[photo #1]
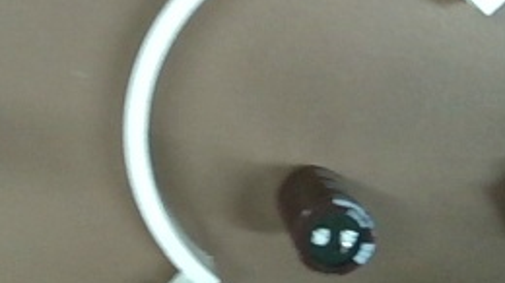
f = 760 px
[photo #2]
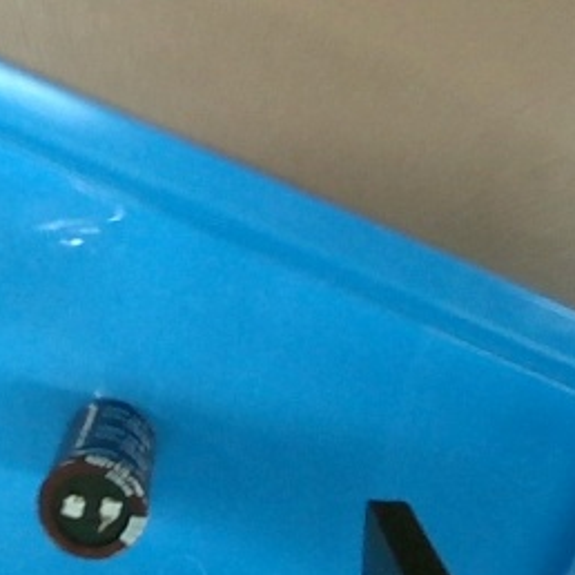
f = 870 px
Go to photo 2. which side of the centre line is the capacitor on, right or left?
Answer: left
